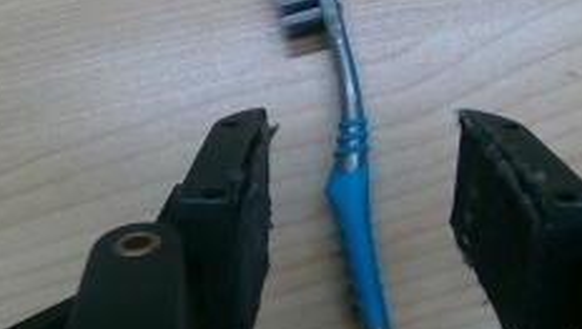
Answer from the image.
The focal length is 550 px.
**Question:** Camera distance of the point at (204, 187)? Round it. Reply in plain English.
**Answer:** It's about 8 centimetres away.

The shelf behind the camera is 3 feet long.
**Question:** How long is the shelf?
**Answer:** 3 feet

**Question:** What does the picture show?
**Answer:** A blue and grey toothbrush lies on a light wood-grain surface between two black gripper jaws.

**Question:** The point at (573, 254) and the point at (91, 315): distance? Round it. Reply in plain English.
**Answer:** Straight line: 6 centimetres.

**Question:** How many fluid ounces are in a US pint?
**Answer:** There are 16 US fluid ounces in a US pint.

